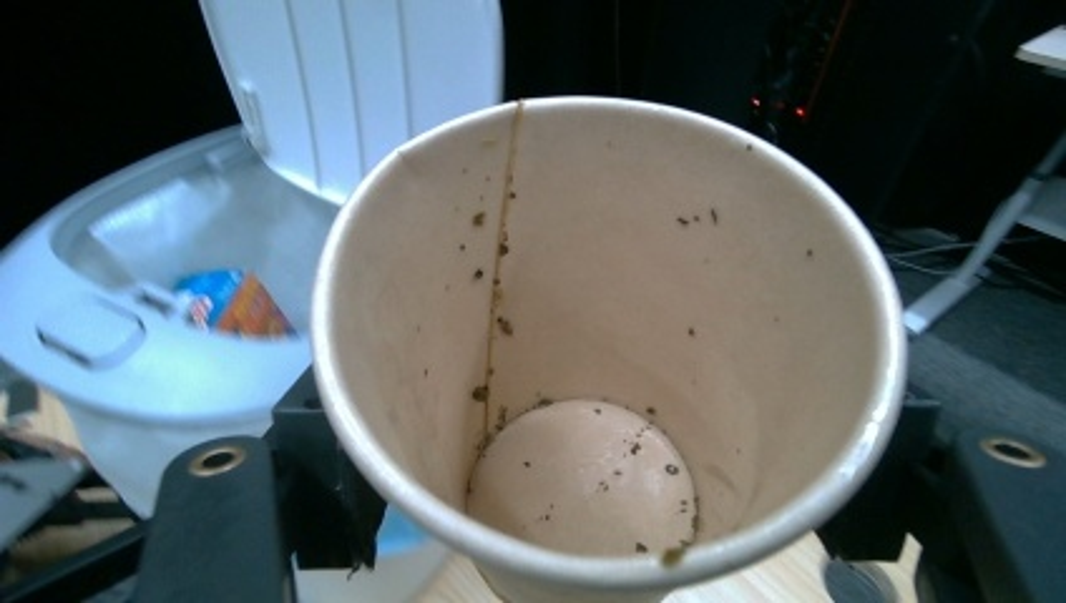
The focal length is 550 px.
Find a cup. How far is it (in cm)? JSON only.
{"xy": [609, 340], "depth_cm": 11.0}
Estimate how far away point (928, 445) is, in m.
0.067
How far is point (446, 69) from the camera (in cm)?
23.7
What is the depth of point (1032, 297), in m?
1.660
